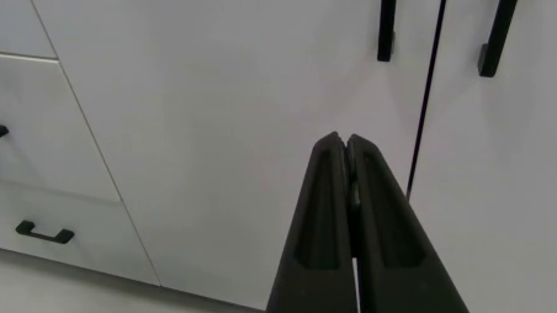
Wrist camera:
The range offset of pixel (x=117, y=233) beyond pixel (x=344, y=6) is 33 cm.
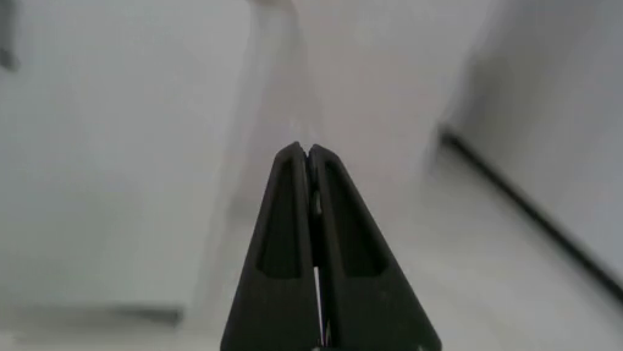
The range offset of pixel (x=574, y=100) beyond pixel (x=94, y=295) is 111 cm.
